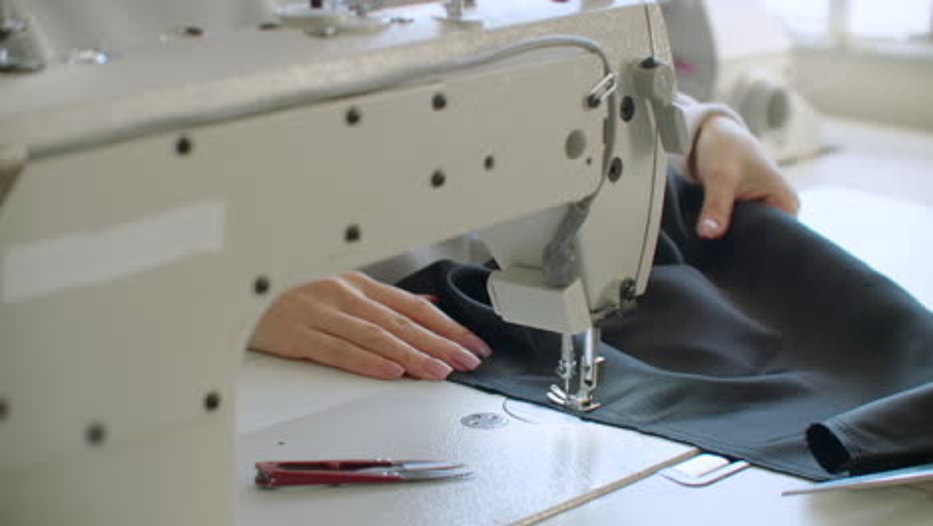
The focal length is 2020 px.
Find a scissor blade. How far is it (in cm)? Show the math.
Position in the image: (433, 475)
Opposite edges: (399, 477), (471, 473)
Span in the image = √((471 − 399)² + (477 − 473)²) = 72 px
True span ≈ 3.3 cm
Distance = focal length × true span / span in the image = 2020 × 3.3 / 72 = 92.6 cm
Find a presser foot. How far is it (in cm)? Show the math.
Position in the image: (579, 371)
Opposite edges: (571, 409), (589, 329)
Span in the image = √((589 − 571)² + (409 − 329)²) = 82 px
True span ≈ 4.0 cm
Distance = focal length × true span / span in the image = 2020 × 4.0 / 82 = 98.5 cm
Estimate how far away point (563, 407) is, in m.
1.003
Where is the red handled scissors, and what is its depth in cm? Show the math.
Position in the image: (353, 473)
Opposite edges: (256, 475), (467, 471)
Span in the image = √((467 − 256)² + (475 − 471)²) = 211 px
True span ≈ 9.7 cm
Distance = focal length × true span / span in the image = 2020 × 9.7 / 211 = 92.9 cm
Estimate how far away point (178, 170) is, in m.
0.758
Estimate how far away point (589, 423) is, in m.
0.990
